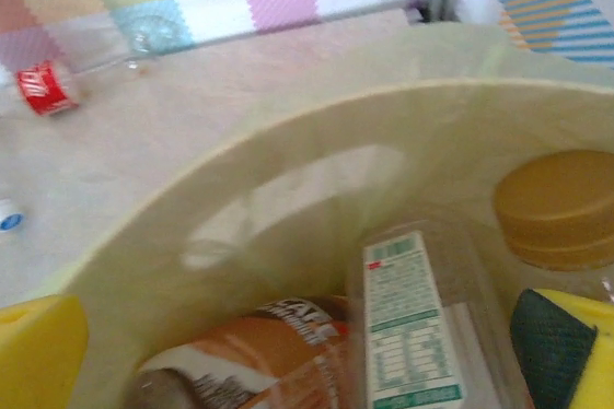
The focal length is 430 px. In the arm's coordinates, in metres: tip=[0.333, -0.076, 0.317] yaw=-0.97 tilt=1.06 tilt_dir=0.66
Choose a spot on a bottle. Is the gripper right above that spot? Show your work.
Bottle: pixel (274, 360)
Where the gripper would land: (319, 363)
Offset right in the picture ≈ -0.014 m
Offset up in the picture ≈ 0.000 m
Picture right, in the arm's axes = (cos(yaw), sin(yaw)) = (cos(-0.97), sin(-0.97)) = (0.565, -0.825)
Picture up, in the arm's axes = (-sin(yaw), cos(yaw)) = (0.825, 0.565)
Move = offset right · picture right + offset up · picture up = -0.014 · (0.565, -0.825) + 0.000 · (0.825, 0.565) = (-0.008, 0.012) m
Goal = tip + move = (0.333, -0.076) + (-0.008, 0.012) = (0.325, -0.064) m
Length of the move = √((-0.008)² + 0.012²) = 0.014 m
Lined up (within 0.02 m)? 0.014 < 0.02, so yes
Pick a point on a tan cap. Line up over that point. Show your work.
Tan cap: pixel (571, 209)
Where the gripper would land: (319, 363)
Offset right in the picture ≈ 0.077 m
Offset up in the picture ≈ 0.033 m
Picture right, in the arm's axes = (cos(yaw), sin(yaw)) = (cos(-0.97), sin(-0.97)) = (0.565, -0.825)
Picture up, in the arm's axes = (-sin(yaw), cos(yaw)) = (0.825, 0.565)
Move = offset right · picture right + offset up · picture up = 0.077 · (0.565, -0.825) + 0.033 · (0.825, 0.565) = (0.071, -0.045) m
Goal = tip + move = (0.333, -0.076) + (0.071, -0.045) = (0.404, -0.121) m
Length of the move = √(0.071² + (-0.045)²) = 0.084 m
Lined up before the move (within 0.02 m)? 0.084 ≥ 0.02, so no
